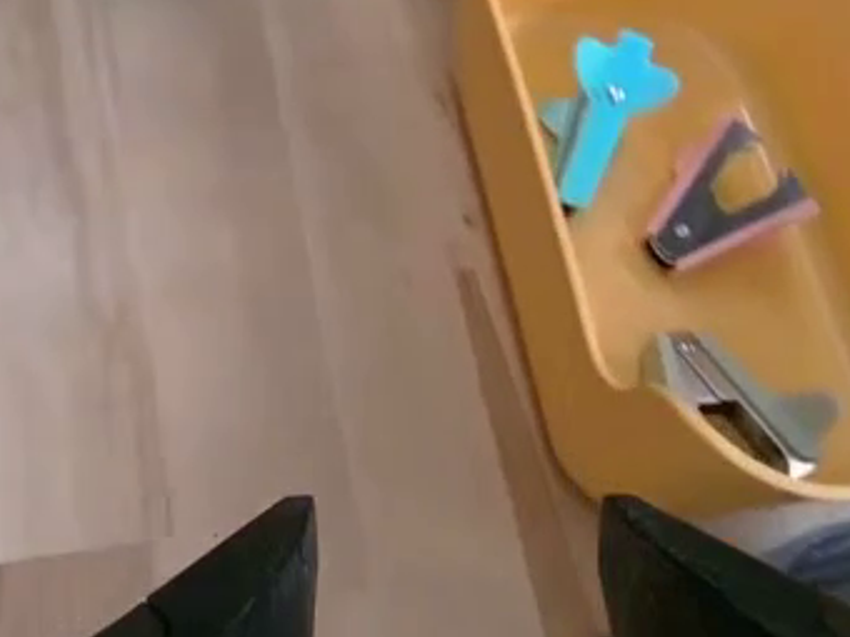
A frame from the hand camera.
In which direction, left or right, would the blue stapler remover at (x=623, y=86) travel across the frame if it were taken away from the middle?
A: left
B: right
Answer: B
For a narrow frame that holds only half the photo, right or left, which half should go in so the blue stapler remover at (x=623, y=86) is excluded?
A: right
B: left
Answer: B
